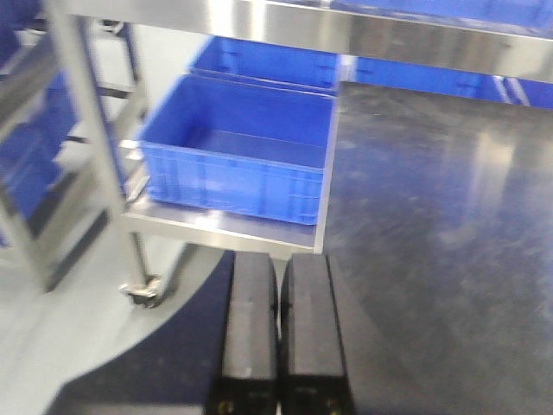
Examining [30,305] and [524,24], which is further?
[30,305]

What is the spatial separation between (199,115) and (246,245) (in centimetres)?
45.1

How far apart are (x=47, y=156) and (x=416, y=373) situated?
123.7cm

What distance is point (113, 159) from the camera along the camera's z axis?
90.6 centimetres

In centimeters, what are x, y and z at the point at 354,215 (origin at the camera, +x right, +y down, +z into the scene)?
(8.7, 2.6, 42.2)

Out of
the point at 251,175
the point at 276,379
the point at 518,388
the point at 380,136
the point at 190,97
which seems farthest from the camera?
the point at 190,97

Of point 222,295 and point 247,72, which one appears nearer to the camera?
point 222,295

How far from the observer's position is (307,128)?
1160 mm

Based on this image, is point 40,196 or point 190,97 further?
point 40,196

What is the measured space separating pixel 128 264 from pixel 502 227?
927 millimetres

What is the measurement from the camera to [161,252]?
1.40 meters

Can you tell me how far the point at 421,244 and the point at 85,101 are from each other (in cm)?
67.3

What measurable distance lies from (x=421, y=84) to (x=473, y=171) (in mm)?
596

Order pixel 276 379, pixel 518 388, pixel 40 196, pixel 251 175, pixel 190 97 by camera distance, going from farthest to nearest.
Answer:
1. pixel 40 196
2. pixel 190 97
3. pixel 251 175
4. pixel 518 388
5. pixel 276 379

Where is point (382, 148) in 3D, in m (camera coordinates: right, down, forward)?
(0.139, -0.050, 0.517)

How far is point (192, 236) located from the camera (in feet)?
3.21

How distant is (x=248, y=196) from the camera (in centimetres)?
95.4

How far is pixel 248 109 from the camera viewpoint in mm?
1166

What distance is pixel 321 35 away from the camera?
1.962 feet

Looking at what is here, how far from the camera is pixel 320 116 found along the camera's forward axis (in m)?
1.13

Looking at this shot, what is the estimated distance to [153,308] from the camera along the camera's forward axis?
49.58 inches

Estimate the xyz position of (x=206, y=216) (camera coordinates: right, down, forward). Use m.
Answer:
(-0.138, 0.063, 0.986)
